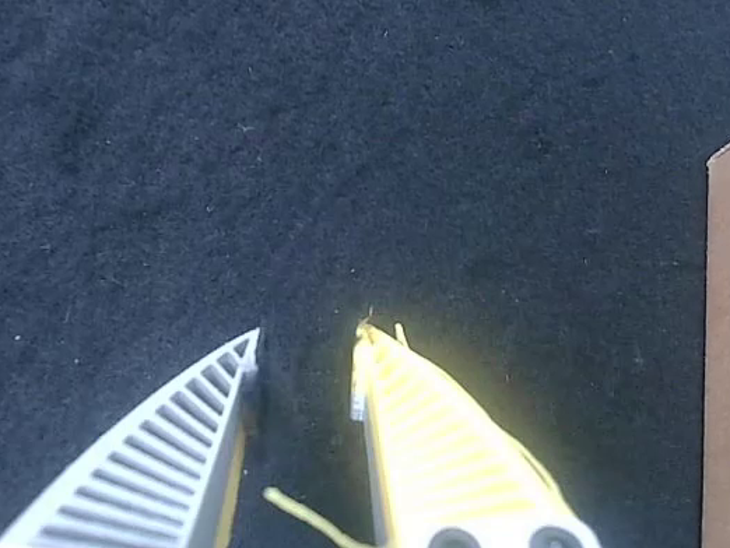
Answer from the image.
What's the straight distance from the spot at pixel (568, 6) over to the spot at pixel (585, 271) in centimeters? Tell me briefly.

Somewhere around 10.8 centimeters.

What's the straight distance from the spot at pixel (262, 255) over to the spot at pixel (188, 305) in centimeters? Tell me briefly.

Somewhere around 2.5 centimeters.

What's the straight distance from the spot at pixel (181, 88) over to the spot at pixel (592, 418) in centimeters? Tell me briefly.

Somewhere around 15.9 centimeters.

Report the depth value at the spot at pixel (592, 418). (Unit: centimeters) Answer in a sentence.

The depth is 18.9 centimeters.

Could you estimate how far the spot at pixel (568, 6) is from the camera in centimeters? Answer in a sentence.

I'd say 24.3 centimeters.

Range to the spot at pixel (188, 305) in centimeters? Tell me briefly.

Roughly 17.5 centimeters from the viewpoint.

i need the depth for the spot at pixel (585, 271)
(Unit: centimeters) Tell me briefly.

About 20.5 centimeters from the camera.

